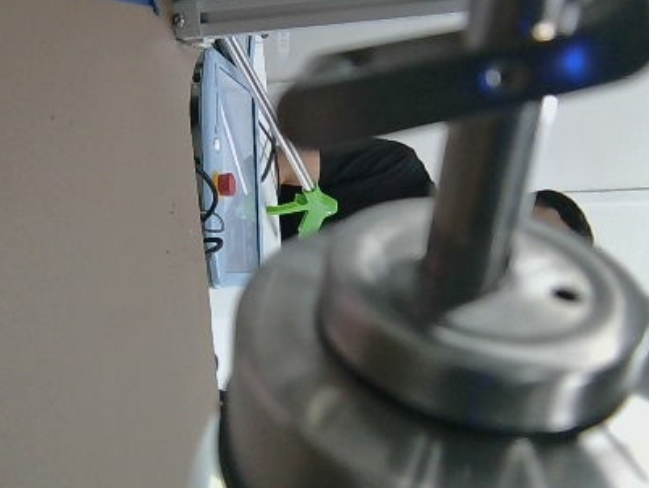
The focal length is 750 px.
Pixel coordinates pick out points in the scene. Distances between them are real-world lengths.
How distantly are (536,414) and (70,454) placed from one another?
0.36 meters

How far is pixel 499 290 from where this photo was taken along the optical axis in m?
0.13

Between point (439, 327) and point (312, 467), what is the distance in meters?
0.03

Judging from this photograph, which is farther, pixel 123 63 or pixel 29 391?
pixel 123 63

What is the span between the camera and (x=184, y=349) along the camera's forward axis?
0.59 m

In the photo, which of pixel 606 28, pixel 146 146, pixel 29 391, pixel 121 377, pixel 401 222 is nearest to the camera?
pixel 606 28

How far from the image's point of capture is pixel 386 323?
120mm

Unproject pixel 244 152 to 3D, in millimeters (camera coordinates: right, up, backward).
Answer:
(-111, 127, -1027)

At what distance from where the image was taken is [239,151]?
100.0cm

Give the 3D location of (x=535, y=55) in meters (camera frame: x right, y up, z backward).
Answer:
(0.032, 0.028, -0.113)

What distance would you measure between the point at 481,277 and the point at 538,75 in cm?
3.5

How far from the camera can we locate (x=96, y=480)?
0.44m

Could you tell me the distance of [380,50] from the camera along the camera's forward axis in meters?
0.12

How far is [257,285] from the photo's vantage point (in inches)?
5.63

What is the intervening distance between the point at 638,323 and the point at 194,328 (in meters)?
0.52

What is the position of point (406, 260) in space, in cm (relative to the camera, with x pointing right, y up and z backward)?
(1.5, -0.3, -13.5)

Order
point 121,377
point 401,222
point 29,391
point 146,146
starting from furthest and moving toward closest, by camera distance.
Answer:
point 146,146, point 121,377, point 29,391, point 401,222

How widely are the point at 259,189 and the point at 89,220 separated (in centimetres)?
65.0

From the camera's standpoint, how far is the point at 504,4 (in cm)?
11.2

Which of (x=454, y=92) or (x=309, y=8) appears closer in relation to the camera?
(x=454, y=92)

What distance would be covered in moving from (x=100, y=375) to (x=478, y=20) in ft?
1.28

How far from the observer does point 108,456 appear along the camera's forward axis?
18.15 inches

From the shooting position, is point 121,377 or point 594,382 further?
point 121,377
